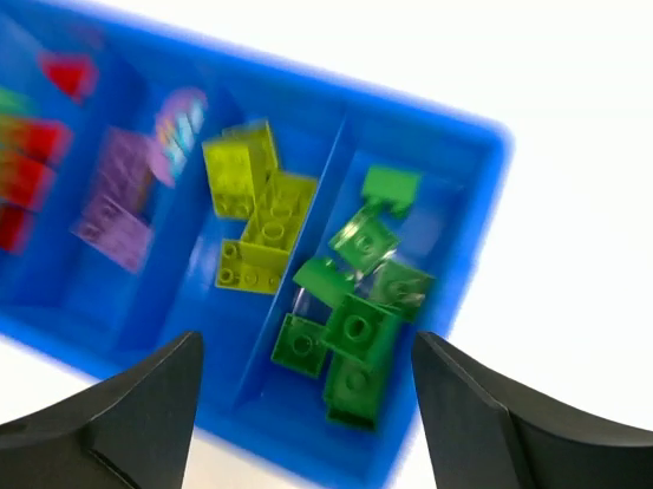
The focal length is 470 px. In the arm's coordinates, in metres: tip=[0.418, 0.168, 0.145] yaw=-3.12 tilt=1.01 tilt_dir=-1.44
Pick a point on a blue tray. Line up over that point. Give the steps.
Blue tray: pixel (59, 298)
Going straight down, the gripper lands at: (343, 341)
Offset right in the image ≈ -0.210 m
Offset up in the image ≈ 0.034 m
Image right, in the arm's axes = (cos(yaw), sin(yaw)) = (cos(-3.12), sin(-3.12)) = (-1.000, -0.022)
Image up, in the arm's axes = (-sin(yaw), cos(yaw)) = (0.022, -1.000)
Move = offset right · image right + offset up · image up = -0.210 · (-1.000, -0.022) + 0.034 · (0.022, -1.000) = (0.211, -0.029) m
New position = tip + move = (0.418, 0.168) + (0.211, -0.029) = (0.629, 0.139) m
Length of the move = √(0.211² + (-0.029)²) = 0.213 m
Lined up before the move (within 0.02 m)? 0.213 ≥ 0.02, so no
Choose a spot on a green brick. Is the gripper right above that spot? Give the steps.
Green brick: pixel (300, 352)
Going straight down, the gripper lands at: (343, 341)
Offset right in the image ≈ -0.030 m
Offset up in the image ≈ -0.006 m
Image right, in the arm's axes = (cos(yaw), sin(yaw)) = (cos(-3.12), sin(-3.12)) = (-1.000, -0.022)
Image up, in the arm's axes = (-sin(yaw), cos(yaw)) = (0.022, -1.000)
Move = offset right · image right + offset up · image up = -0.030 · (-1.000, -0.022) + (-0.006) · (0.022, -1.000) = (0.030, 0.007) m
New position = tip + move = (0.418, 0.168) + (0.030, 0.007) = (0.448, 0.175) m
Length of the move = √(0.030² + 0.007²) = 0.031 m
Lined up (within 0.02 m)? 0.031 ≥ 0.02, so no
